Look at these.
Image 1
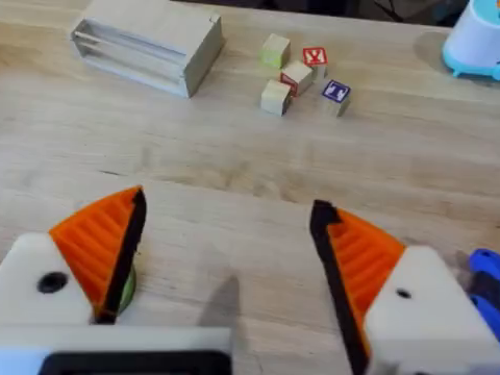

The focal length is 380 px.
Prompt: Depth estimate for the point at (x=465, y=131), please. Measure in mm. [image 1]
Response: 496 millimeters

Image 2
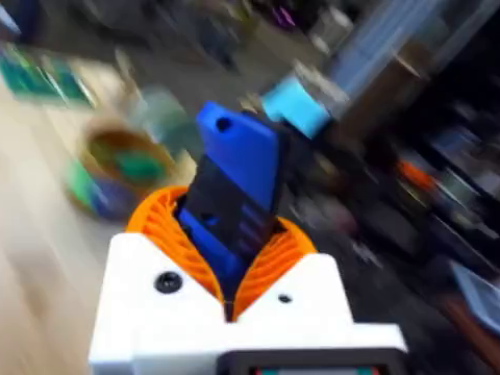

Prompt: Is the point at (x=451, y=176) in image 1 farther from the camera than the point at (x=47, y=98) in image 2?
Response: no

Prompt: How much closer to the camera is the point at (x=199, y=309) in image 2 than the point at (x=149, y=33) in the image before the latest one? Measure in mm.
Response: 378 millimeters

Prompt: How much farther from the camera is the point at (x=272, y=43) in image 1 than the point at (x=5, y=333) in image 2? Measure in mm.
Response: 183 millimeters

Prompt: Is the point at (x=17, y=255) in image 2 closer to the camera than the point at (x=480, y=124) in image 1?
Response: yes

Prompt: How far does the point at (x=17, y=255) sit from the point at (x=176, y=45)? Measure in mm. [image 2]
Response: 3696 millimeters

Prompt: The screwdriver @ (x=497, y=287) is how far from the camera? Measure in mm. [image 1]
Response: 381 millimeters

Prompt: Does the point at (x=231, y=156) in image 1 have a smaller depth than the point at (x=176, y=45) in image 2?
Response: yes

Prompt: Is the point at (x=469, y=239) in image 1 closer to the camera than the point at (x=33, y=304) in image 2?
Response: no

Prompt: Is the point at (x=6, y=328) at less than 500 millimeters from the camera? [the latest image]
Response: yes

